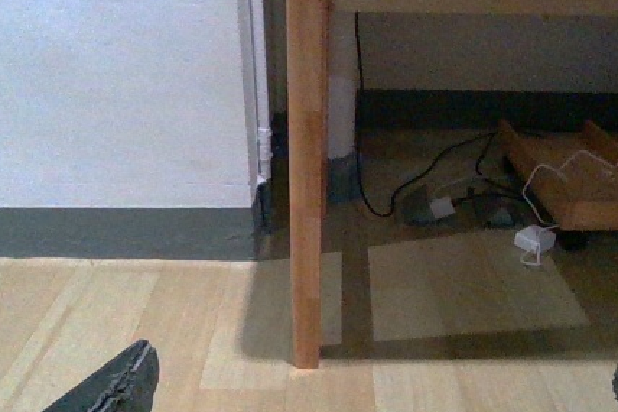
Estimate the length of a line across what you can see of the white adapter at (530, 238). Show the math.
True size ~ 6.7 cm
Edge pixels: (517, 233), (551, 246)
Apparent size = sqrt((551 - 517)**2 + (246 - 233)**2) = 36 px
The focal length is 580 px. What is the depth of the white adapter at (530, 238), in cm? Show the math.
Distance from the camera = focal length * true size / apparent size = 580 * 6.7 / 36 = 107.9 cm
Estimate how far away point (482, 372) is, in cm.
83.0
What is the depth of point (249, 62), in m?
0.904
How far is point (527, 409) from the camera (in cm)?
76.8
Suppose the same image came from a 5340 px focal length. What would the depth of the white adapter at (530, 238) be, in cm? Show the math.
Distance from the camera = focal length * true size / apparent size = 5340 * 6.7 / 36 = 993.8 cm
